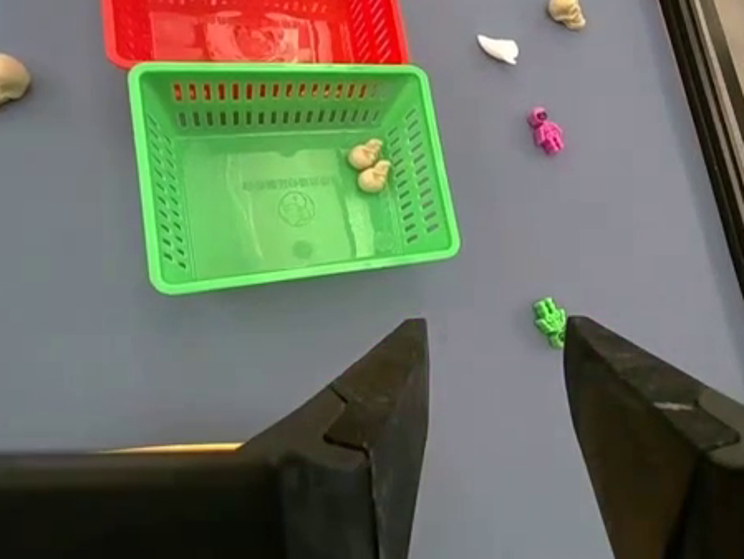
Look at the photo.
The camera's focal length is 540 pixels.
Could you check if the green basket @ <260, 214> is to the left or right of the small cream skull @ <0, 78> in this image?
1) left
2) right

2

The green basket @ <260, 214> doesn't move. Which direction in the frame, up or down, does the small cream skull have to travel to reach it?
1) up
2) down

2

